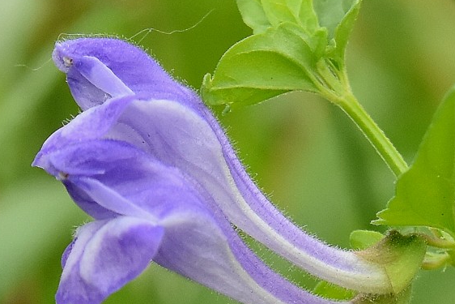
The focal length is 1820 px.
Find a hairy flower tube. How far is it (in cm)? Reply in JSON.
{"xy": [205, 157], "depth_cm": 9.6}
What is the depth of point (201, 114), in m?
0.10
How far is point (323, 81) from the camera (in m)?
0.09
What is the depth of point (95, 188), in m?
0.09
